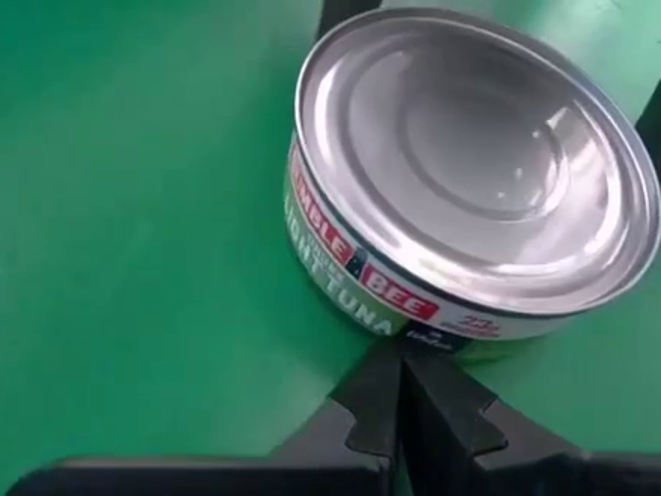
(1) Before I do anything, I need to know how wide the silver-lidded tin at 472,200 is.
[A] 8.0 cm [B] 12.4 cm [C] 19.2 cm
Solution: A
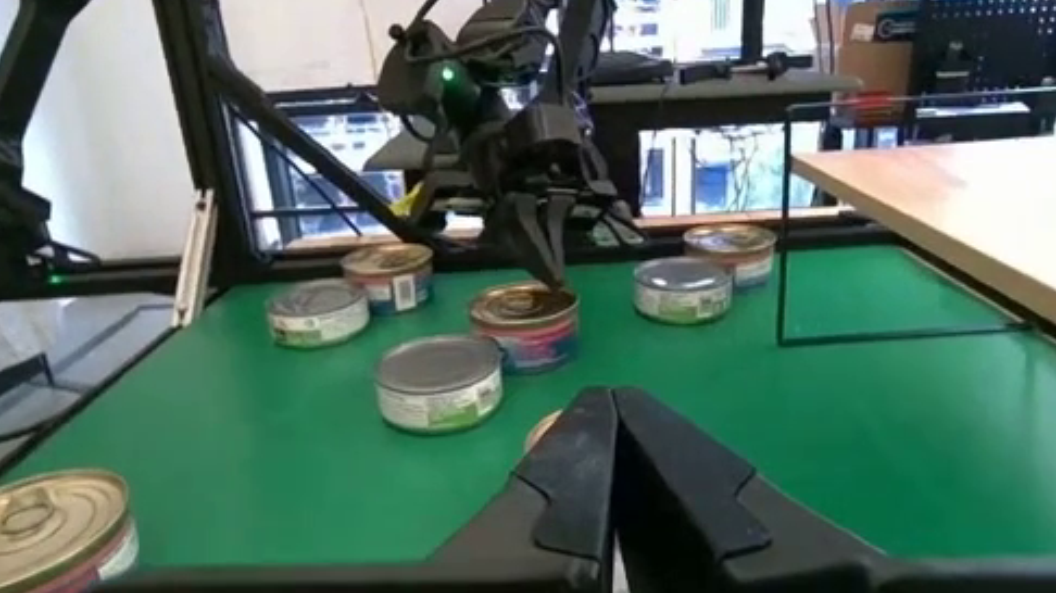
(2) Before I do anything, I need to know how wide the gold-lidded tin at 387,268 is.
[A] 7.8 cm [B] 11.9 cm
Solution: A
